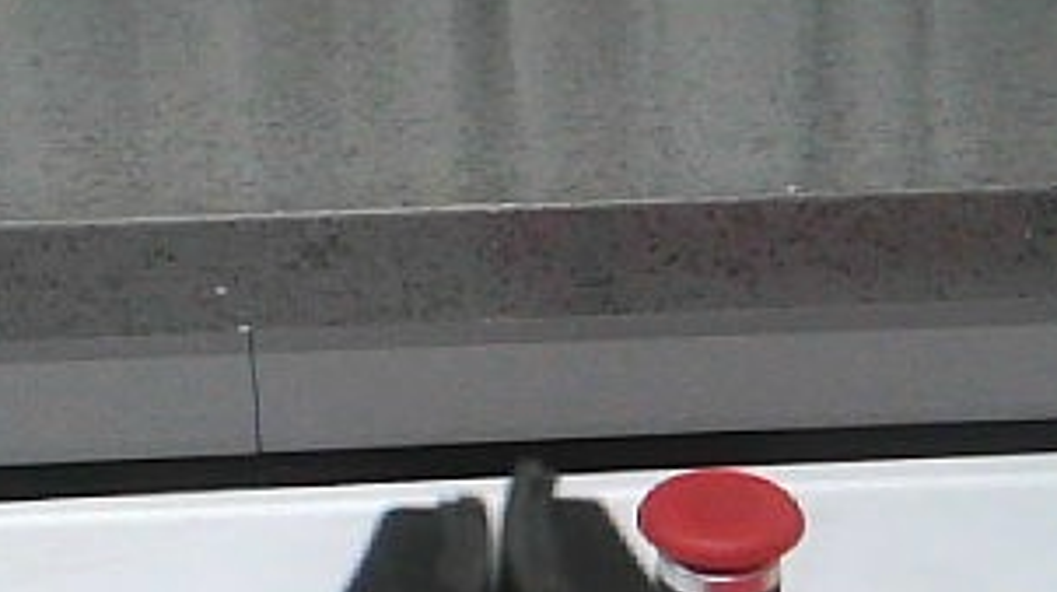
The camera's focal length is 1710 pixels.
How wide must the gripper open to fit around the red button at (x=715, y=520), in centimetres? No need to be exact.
4 cm
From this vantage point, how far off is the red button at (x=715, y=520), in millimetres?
399 mm
